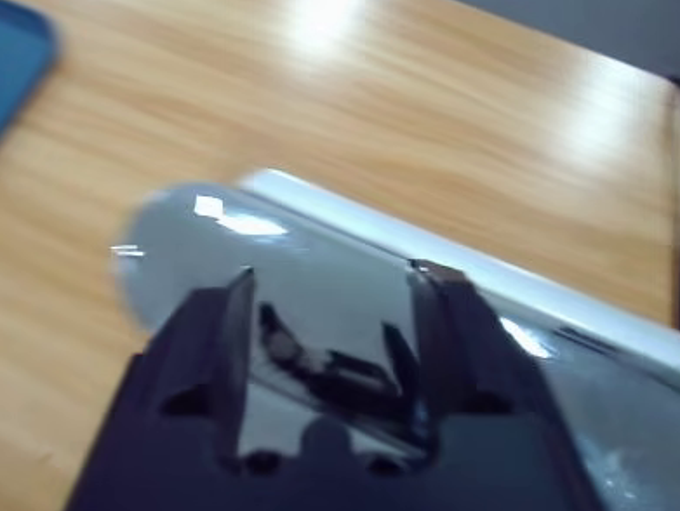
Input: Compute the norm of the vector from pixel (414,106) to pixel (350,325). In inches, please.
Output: Close to 13.0 in.
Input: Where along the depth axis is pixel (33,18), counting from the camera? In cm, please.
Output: I'd estimate 42.7 cm.
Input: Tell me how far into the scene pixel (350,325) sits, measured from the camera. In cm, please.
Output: It's roughly 13.2 cm from the lens.
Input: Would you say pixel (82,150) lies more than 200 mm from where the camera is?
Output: yes
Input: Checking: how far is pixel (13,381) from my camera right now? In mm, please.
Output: It's roughly 334 mm from the lens.
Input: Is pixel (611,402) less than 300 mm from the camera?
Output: yes
